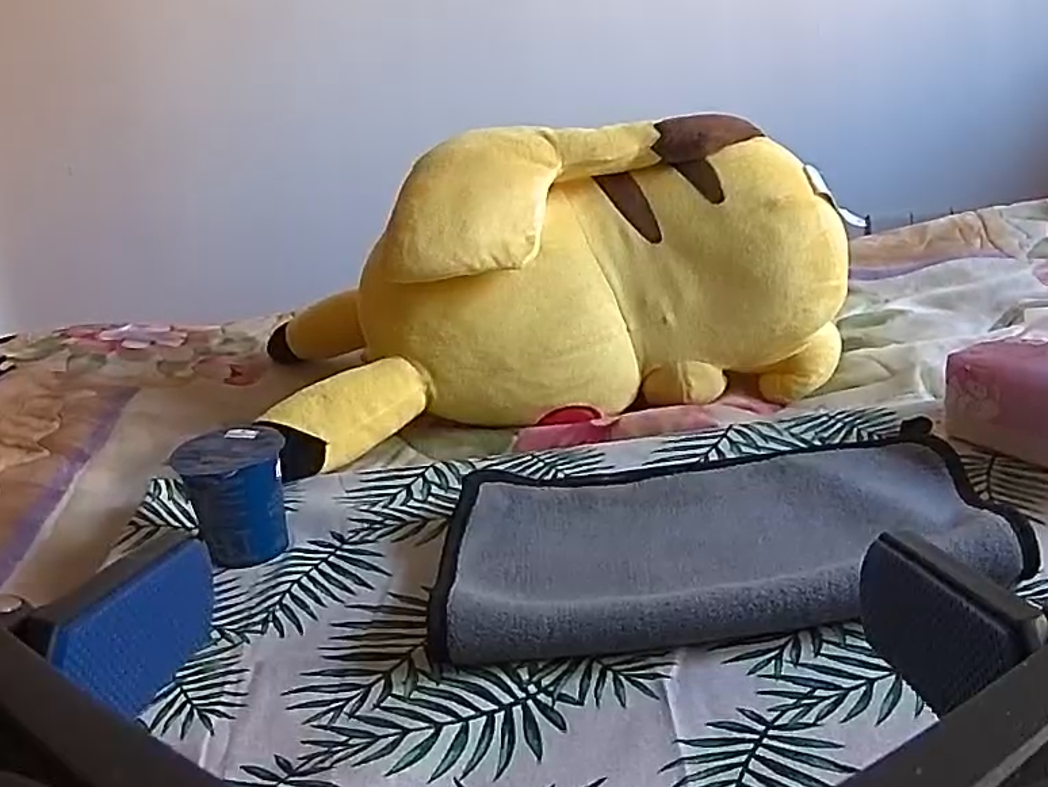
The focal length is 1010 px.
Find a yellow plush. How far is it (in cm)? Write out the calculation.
Pixel: (544, 270)
Edges: (525, 127), (566, 405)
Apparent size = sqrt((566 - 525)**2 + (405 - 127)**2) = 281 px
Actual size ~ 21.5 cm
Depth = focal length * actual size / apparent size = 1010 * 21.5 / 281 = 77.3 cm
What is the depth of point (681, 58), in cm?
172.9
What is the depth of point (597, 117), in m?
1.759
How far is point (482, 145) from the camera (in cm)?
76.1
